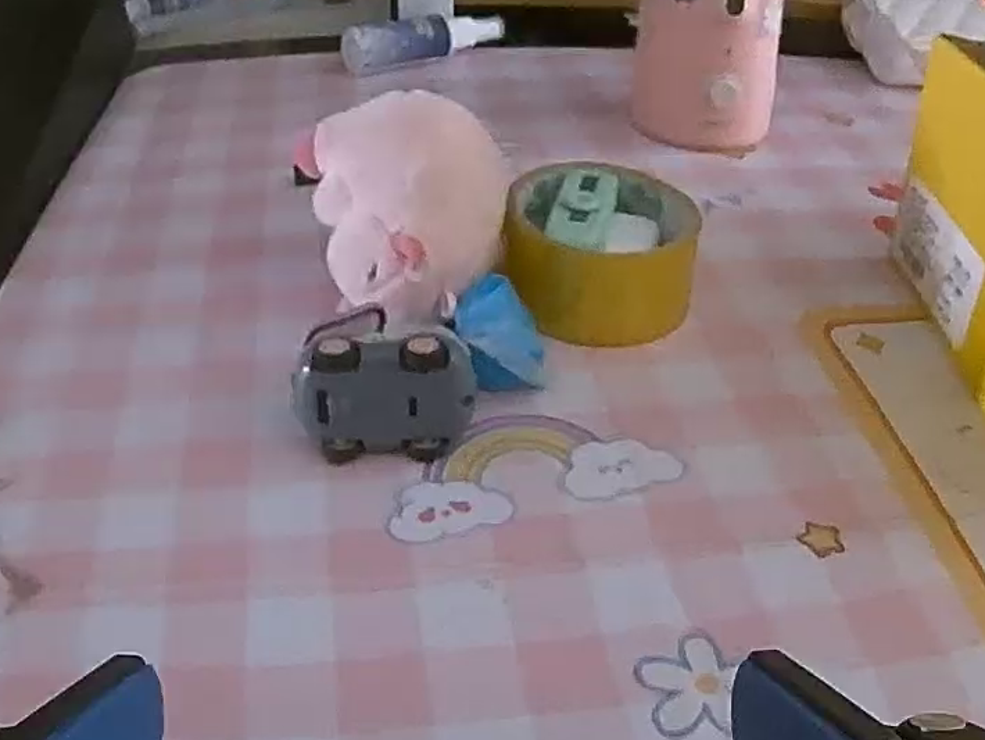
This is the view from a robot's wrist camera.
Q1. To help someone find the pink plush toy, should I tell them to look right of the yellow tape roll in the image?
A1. no

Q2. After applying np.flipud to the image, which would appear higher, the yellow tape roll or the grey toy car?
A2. the grey toy car

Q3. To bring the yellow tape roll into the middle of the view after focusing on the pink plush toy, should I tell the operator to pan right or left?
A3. right

